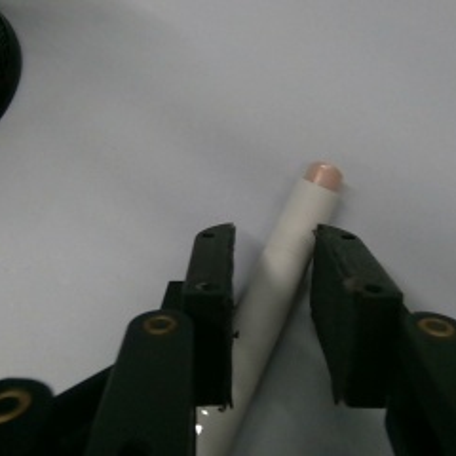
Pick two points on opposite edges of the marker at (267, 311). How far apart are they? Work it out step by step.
Actual size ≈ 1.2 cm
Edge pixels: (242, 300), (285, 319)
Size in pixels = √((285 - 242)² + (319 - 300)²) = 47 px
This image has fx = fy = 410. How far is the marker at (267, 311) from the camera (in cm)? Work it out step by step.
Distance = focal length × actual size / size in pixels = 410 × 1.2 / 47 = 10.5 cm
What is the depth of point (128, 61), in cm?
14.6
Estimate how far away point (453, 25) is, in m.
0.142
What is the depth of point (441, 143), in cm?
12.6
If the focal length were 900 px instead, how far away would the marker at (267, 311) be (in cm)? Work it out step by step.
Distance = focal length × actual size / size in pixels = 900 × 1.2 / 47 = 23.0 cm
